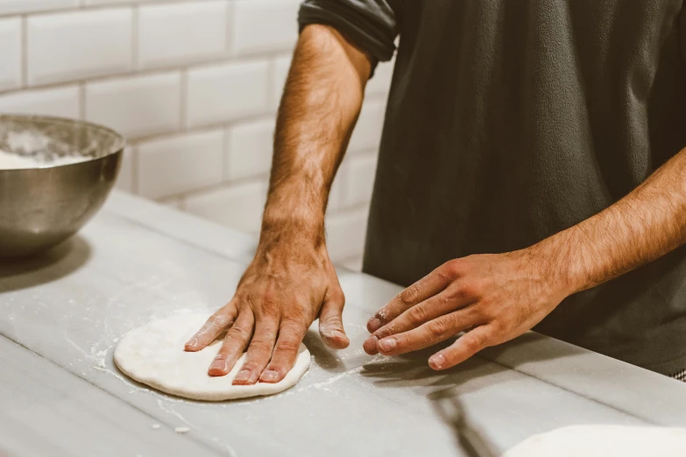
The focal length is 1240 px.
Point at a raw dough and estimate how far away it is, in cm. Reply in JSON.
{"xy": [189, 369], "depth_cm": 114.1}
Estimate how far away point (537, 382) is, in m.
1.157
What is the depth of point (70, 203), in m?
1.305
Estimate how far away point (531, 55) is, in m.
1.304
